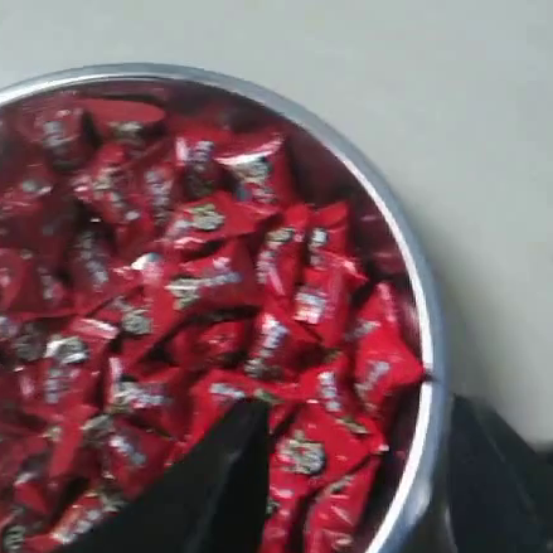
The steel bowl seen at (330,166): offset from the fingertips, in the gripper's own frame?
Shift 11 millimetres to the left, 26 millimetres up and 144 millimetres forward.
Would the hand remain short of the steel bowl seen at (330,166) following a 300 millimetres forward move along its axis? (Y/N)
N
